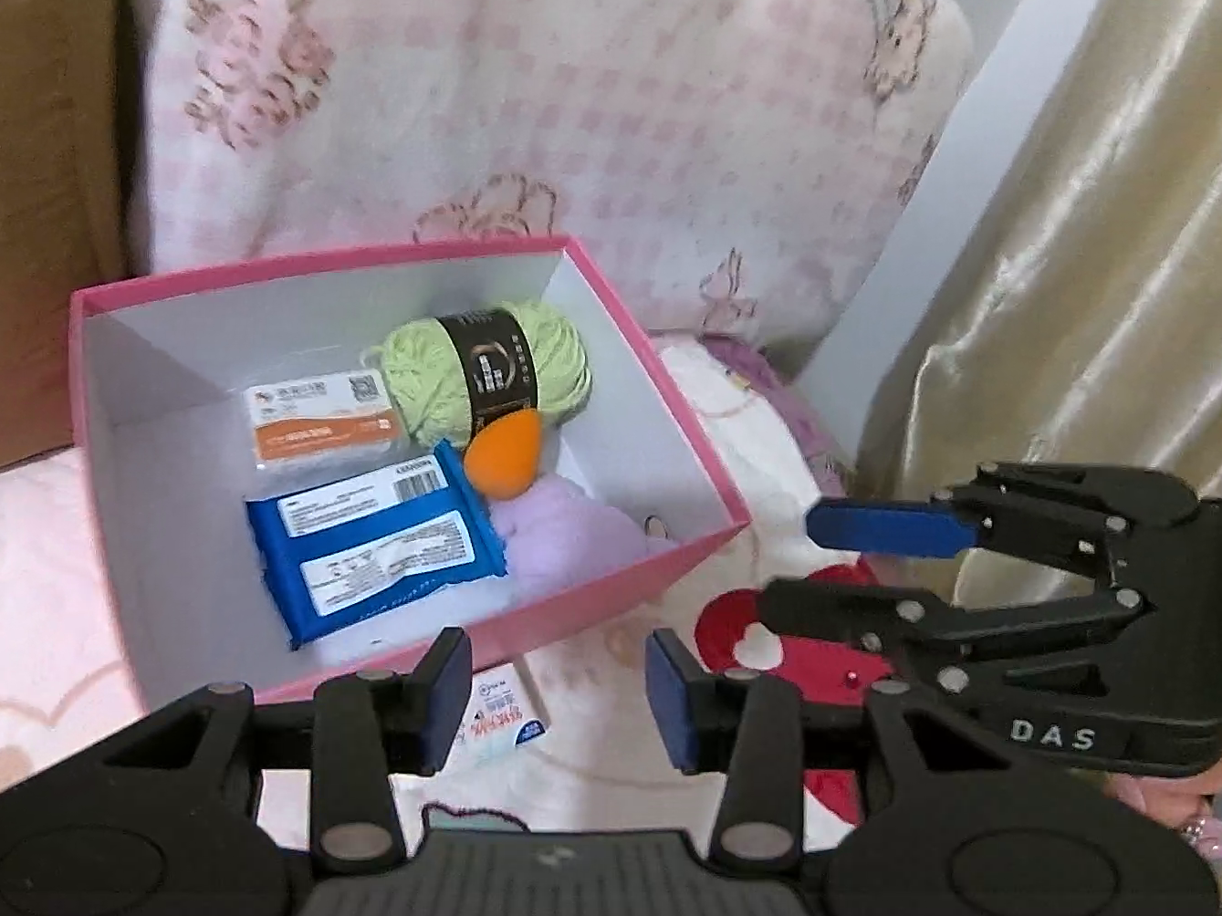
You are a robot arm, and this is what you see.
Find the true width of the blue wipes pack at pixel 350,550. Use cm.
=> Roughly 7.2cm.
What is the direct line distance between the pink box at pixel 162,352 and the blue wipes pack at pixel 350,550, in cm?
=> Roughly 14.6cm.
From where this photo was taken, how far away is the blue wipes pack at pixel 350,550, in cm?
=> Roughly 34.2cm.
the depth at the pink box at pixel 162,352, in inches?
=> Roughly 12.1in.
